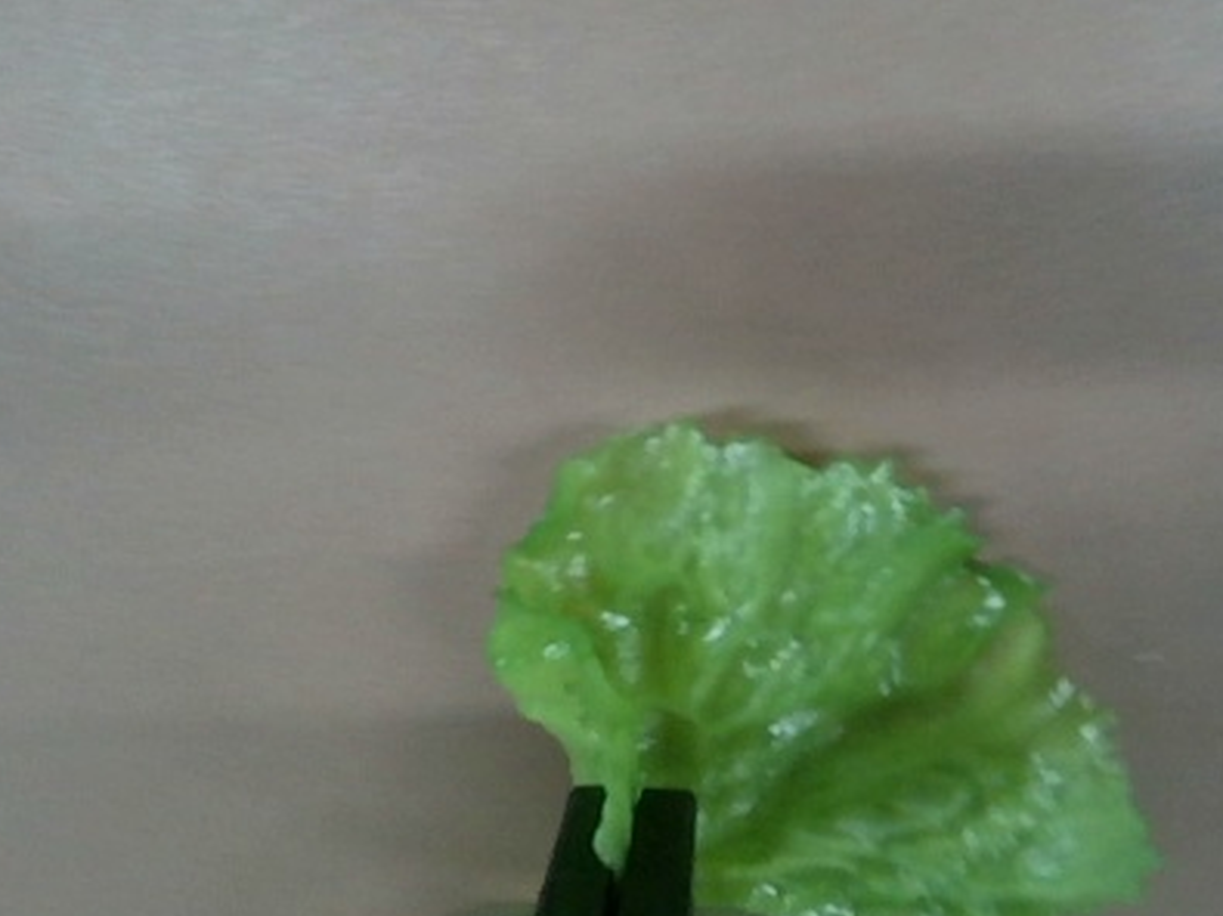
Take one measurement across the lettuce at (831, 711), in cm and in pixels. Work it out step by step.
True size ≈ 10.1 cm
Opposite edges: (528, 538), (1138, 886)
Size in pixels = √((1138 - 528)² + (886 - 538)²) = 702 px
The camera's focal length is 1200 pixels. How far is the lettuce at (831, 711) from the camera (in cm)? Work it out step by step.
Depth = focal length × true size / size in pixels = 1200 × 10.1 / 702 = 17.3 cm
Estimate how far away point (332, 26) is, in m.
0.160
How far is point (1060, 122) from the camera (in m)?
0.161
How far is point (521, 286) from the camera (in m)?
0.167
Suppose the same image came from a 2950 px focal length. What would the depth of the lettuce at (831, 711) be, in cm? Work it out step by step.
Depth = focal length × true size / size in pixels = 2950 × 10.1 / 702 = 42.4 cm
